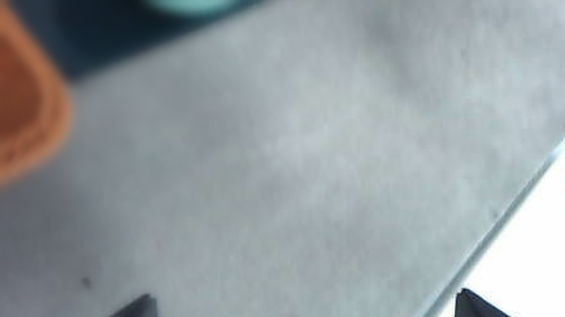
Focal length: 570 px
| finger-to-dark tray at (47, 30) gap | 29.7 centimeters |
